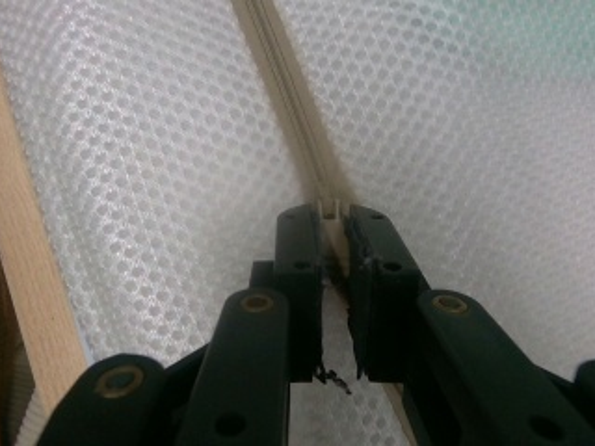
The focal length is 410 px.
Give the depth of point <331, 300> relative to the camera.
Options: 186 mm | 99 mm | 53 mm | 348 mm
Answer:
99 mm
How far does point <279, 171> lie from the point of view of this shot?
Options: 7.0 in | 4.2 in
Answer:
4.2 in
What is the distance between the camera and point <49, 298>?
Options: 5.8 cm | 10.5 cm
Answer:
10.5 cm
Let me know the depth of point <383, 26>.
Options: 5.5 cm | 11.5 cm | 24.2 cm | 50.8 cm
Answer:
11.5 cm
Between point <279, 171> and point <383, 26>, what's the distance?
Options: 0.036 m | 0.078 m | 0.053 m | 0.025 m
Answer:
0.053 m
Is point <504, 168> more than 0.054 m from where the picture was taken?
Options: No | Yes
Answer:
Yes
